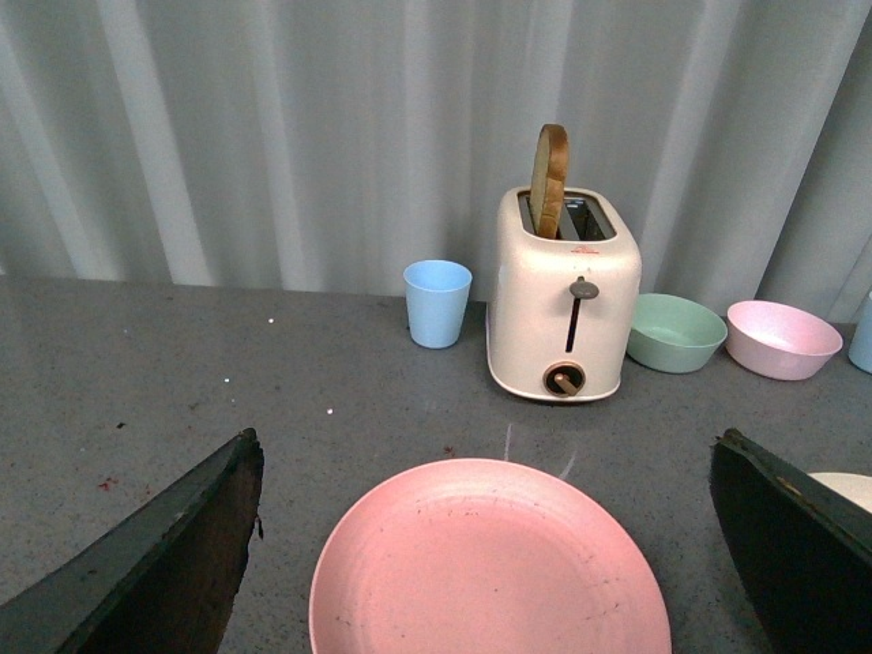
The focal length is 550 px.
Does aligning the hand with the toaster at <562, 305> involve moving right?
Yes.
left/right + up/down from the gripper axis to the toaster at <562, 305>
Right by 10.4 centimetres / down by 15.1 centimetres.
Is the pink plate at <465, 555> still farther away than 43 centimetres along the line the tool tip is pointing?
No.
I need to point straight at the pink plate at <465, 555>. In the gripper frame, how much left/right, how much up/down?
Right by 1.3 centimetres / down by 27.2 centimetres.
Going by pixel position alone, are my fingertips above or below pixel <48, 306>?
Below.
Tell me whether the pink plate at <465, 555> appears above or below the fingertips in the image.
Below.
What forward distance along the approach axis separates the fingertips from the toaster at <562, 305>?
Around 35.6 centimetres.
